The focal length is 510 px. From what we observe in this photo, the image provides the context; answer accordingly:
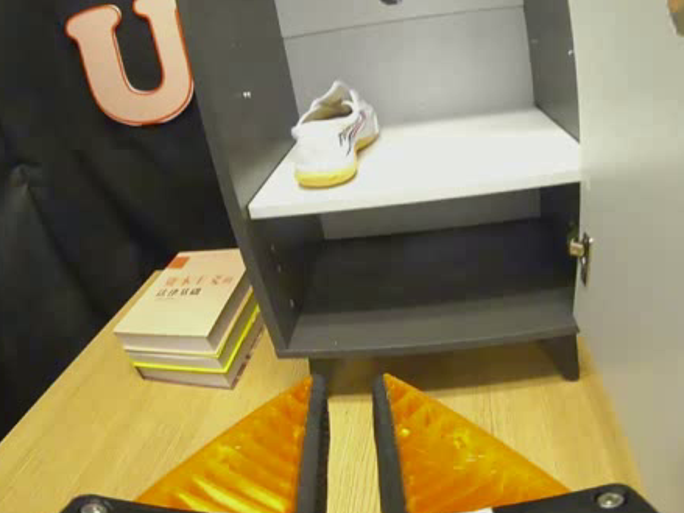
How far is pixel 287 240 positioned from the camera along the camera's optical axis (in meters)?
0.613

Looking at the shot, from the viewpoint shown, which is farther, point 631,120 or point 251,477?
point 631,120

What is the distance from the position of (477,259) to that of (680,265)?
1.305ft

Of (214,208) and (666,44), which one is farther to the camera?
(214,208)

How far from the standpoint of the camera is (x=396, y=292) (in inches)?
24.72

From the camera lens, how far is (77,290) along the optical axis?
1.112 meters

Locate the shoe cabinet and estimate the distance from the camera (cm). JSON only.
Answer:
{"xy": [206, 56], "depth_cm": 41.4}

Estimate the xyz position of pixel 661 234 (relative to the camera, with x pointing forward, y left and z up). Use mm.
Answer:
(282, -204, 7)

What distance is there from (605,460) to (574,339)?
17.1cm

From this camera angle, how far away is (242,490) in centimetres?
9.8

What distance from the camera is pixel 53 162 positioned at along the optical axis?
3.257ft

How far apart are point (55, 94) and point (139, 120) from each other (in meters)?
0.227

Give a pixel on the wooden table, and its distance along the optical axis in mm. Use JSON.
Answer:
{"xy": [80, 438], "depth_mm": 604}

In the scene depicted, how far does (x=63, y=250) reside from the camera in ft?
3.568

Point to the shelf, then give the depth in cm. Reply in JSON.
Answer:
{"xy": [446, 166], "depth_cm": 49.3}

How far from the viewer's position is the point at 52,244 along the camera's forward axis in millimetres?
1065

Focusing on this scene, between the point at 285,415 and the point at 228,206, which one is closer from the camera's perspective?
the point at 285,415

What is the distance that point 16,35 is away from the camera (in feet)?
2.763

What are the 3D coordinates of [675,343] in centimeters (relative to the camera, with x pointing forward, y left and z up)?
(27.5, -21.1, -7.5)

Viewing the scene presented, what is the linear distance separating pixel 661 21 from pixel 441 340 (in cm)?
40.7
